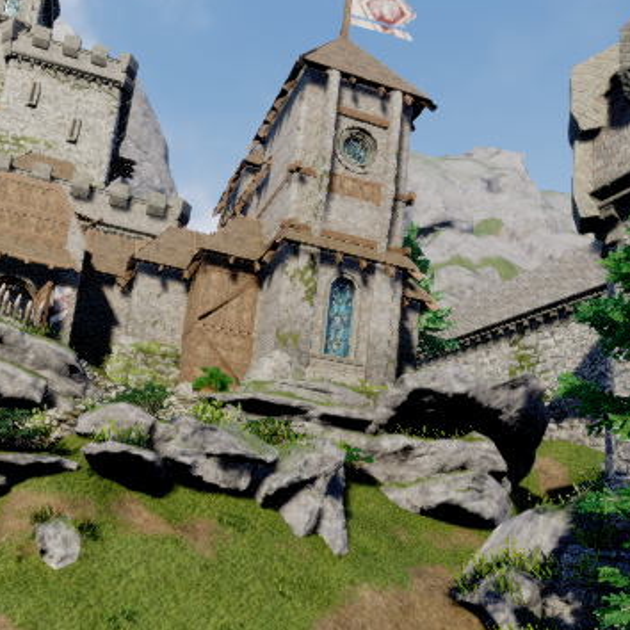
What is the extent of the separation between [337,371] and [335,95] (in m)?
13.6

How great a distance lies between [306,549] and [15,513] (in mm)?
7374

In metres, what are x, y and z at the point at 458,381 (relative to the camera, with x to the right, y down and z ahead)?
(5.18, 2.63, 22.37)

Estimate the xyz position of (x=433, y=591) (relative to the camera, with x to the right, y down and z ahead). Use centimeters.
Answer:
(298, 707, 1430)

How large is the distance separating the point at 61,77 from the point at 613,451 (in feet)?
178

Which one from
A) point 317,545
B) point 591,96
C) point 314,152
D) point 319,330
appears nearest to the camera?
point 317,545

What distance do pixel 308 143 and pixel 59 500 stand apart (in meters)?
21.4

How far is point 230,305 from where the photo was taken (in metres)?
28.0

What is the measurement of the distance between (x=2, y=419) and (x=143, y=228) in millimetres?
34800

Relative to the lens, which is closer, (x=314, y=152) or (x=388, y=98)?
(x=314, y=152)

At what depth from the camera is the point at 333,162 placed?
28.9 meters

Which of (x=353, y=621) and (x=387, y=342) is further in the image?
(x=387, y=342)

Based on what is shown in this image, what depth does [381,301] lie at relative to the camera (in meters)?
27.8

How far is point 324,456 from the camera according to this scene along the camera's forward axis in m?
16.0

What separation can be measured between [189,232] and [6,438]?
833 inches

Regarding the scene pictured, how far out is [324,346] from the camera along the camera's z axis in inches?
1045

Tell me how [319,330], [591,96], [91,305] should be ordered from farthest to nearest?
[91,305] → [319,330] → [591,96]

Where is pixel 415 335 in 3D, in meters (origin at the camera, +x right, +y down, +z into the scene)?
(5.13, 1.29, 32.00)

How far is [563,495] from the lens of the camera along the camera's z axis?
25.6 meters

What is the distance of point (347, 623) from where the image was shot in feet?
40.4

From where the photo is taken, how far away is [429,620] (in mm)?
13282

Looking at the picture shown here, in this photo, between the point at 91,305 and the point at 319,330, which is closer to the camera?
the point at 319,330

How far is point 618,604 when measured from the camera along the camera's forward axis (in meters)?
6.12
